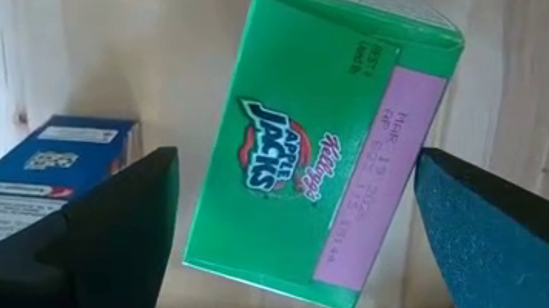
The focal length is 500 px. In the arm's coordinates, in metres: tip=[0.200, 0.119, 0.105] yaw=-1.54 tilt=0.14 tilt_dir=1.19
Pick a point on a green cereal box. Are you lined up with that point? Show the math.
Green cereal box: at (321, 134)
Spot straight below the gripper: (305, 169)
Offset right in the picture ≈ 0.003 m
Offset up in the picture ≈ 0.008 m
Picture right, in the arm's axes = (cos(yaw), sin(yaw)) = (cos(-1.54), sin(-1.54)) = (0.031, -1.000)
Picture up, in the arm's axes = (-sin(yaw), cos(yaw)) = (1.000, 0.031)
Move = offset right · picture right + offset up · picture up = 0.003 · (0.031, -1.000) + 0.008 · (1.000, 0.031) = (0.008, -0.003) m
Target = tip + move = (0.200, 0.119) + (0.008, -0.003) = (0.208, 0.116) m
Distance to move = √(0.008² + (-0.003)²) = 0.009 m
Lined up (within 0.02 m)? 0.009 < 0.02, so yes
